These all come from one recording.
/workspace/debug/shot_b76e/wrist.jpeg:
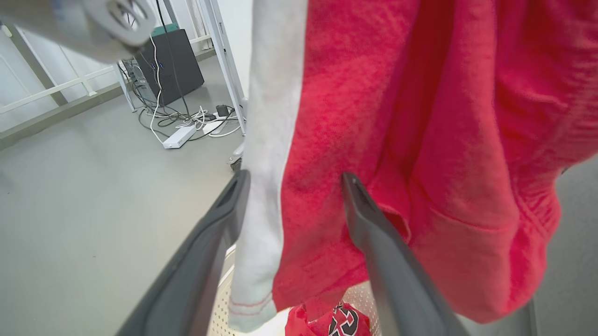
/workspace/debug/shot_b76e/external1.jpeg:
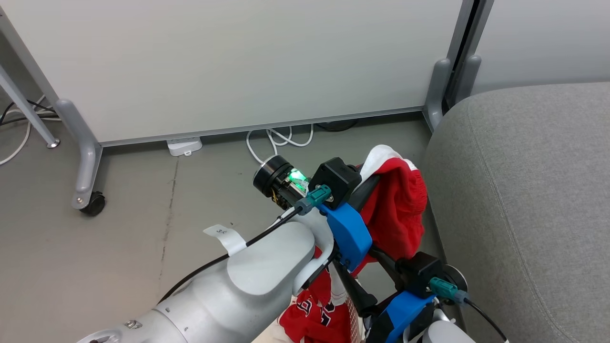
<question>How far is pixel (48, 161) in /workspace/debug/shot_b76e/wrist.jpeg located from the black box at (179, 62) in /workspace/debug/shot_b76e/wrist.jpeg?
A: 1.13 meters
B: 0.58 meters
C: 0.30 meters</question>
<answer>A</answer>
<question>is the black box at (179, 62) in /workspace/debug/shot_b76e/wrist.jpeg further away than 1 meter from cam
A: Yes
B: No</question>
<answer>A</answer>
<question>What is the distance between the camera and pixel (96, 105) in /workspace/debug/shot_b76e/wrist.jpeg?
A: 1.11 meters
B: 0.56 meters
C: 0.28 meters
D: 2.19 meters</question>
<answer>D</answer>
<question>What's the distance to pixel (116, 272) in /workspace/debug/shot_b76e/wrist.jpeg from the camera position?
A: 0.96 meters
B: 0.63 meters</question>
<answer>B</answer>
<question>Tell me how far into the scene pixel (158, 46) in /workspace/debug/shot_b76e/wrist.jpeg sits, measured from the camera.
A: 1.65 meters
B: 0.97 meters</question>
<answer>A</answer>
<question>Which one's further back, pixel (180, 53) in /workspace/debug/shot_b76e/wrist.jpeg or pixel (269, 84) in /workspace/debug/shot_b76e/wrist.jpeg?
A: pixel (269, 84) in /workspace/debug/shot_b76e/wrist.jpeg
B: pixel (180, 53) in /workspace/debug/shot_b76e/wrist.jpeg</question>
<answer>B</answer>
